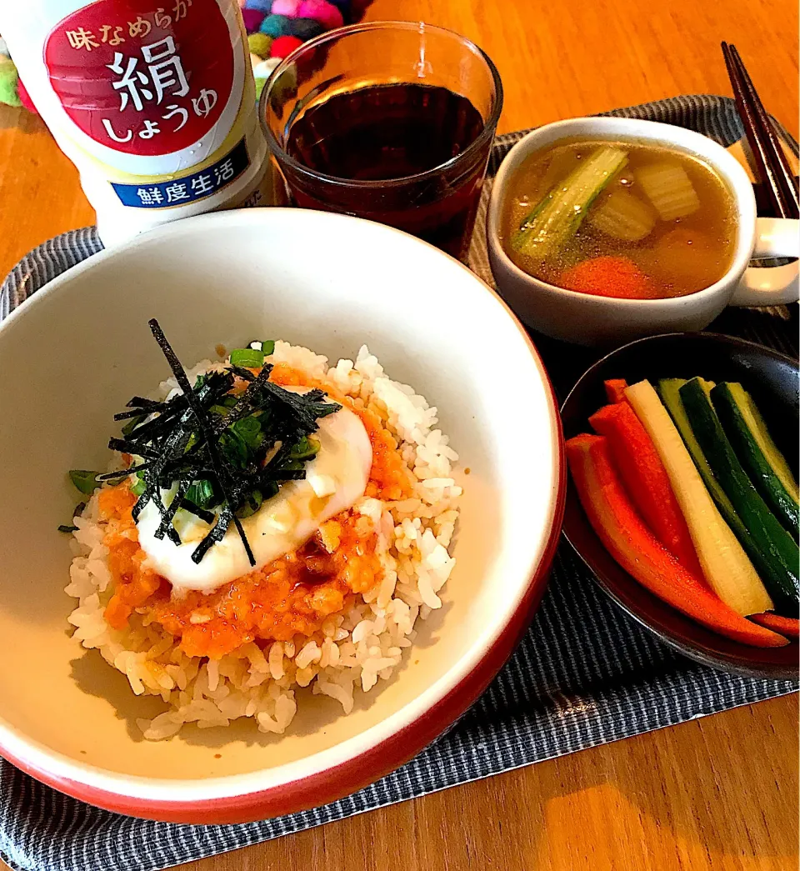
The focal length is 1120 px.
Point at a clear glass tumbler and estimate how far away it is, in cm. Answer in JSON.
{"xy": [387, 127], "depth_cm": 36.6}
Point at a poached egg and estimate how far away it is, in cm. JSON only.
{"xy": [272, 516], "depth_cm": 29.7}
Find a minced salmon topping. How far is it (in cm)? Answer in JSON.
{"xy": [267, 585], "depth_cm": 29.5}
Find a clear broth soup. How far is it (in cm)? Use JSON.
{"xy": [620, 220], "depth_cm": 36.9}
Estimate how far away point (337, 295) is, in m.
0.34
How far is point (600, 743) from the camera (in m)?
0.30
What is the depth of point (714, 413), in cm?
33.4
